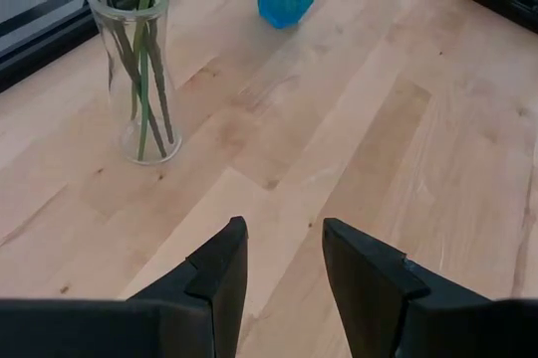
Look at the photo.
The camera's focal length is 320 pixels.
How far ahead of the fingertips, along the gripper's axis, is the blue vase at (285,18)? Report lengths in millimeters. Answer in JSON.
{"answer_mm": 352}

